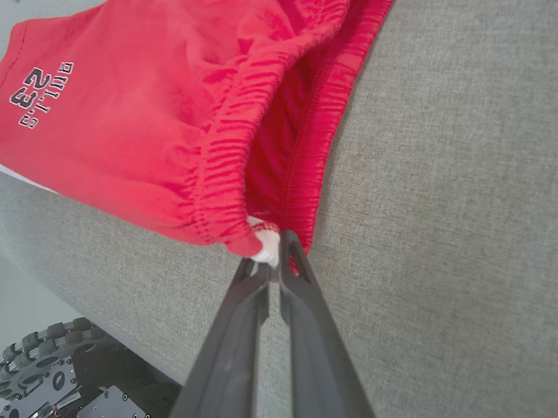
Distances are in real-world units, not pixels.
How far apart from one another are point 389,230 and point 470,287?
1.24 inches

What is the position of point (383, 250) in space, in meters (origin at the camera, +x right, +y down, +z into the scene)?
(0.039, 0.015, 0.107)

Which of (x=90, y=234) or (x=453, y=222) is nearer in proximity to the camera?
(x=453, y=222)

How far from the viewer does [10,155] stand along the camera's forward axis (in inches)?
8.19

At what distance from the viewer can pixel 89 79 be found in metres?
0.193

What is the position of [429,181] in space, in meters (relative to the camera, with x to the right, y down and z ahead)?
(0.056, -0.010, 0.107)

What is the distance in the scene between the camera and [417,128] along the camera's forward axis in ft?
0.369

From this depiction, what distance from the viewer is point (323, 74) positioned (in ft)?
0.414

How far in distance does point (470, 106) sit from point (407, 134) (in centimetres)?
2.4

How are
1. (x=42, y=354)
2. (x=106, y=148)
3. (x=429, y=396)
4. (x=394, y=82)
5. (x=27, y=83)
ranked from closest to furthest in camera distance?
(x=429, y=396) → (x=394, y=82) → (x=106, y=148) → (x=27, y=83) → (x=42, y=354)

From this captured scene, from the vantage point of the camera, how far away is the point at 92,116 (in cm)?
18.1

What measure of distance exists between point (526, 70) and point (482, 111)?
0.071 feet

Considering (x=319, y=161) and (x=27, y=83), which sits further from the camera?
(x=27, y=83)

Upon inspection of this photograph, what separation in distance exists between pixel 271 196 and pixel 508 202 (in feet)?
0.282

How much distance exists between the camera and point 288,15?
13.5 cm

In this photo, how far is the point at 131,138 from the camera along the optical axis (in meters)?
0.159

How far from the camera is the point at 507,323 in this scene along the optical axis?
0.088 metres

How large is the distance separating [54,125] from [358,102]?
0.200 m

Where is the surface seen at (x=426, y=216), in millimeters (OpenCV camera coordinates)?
(53, 3, 104)

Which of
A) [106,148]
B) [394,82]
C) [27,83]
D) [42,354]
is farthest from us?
[42,354]

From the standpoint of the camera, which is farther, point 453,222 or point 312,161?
point 312,161

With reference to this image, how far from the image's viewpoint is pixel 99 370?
38.8 cm

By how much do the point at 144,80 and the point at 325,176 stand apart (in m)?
0.126
